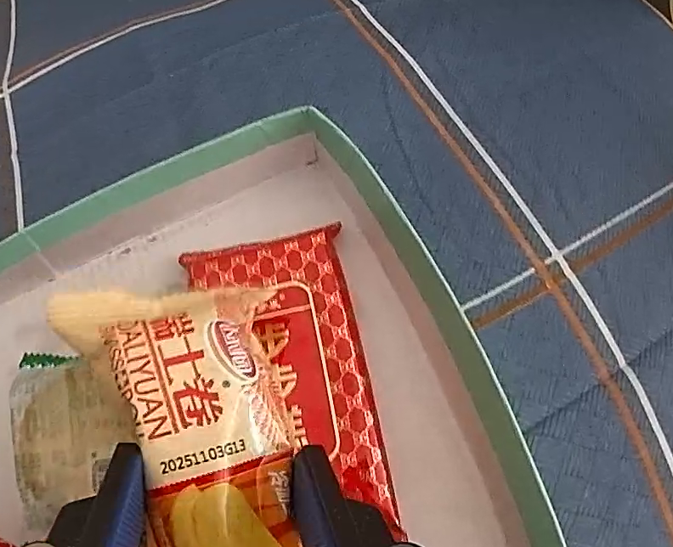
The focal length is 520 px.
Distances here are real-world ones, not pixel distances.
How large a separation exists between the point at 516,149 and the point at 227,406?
0.162 metres

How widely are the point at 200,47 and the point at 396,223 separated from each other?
15.8cm

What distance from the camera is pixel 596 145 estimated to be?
0.208m

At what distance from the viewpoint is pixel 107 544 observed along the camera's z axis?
69 millimetres

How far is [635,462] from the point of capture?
0.491ft

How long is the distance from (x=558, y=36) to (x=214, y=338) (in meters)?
0.242

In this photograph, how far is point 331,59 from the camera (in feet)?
0.773

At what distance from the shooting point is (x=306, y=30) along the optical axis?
0.813 ft

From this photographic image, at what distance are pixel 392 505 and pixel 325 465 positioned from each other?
5.2 cm

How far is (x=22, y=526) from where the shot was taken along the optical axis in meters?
0.146

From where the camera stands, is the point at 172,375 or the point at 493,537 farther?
the point at 493,537

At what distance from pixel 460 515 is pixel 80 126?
238 millimetres

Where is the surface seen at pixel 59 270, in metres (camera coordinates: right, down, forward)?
(-0.112, -0.003, 0.191)

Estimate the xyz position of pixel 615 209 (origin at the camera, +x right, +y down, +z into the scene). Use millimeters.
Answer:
(117, -28, 193)

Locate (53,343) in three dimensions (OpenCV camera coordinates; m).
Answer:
(-0.108, 0.026, 0.179)

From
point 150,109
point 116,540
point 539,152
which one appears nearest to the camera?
point 116,540

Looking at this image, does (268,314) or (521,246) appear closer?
(268,314)

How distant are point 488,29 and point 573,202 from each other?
0.108 meters

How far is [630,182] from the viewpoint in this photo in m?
0.199

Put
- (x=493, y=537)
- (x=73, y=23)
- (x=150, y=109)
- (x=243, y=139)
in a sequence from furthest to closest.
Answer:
(x=73, y=23), (x=150, y=109), (x=243, y=139), (x=493, y=537)

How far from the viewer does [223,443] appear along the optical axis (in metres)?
0.107

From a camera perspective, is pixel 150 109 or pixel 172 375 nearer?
pixel 172 375

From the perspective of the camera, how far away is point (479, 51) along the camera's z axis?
0.775 ft
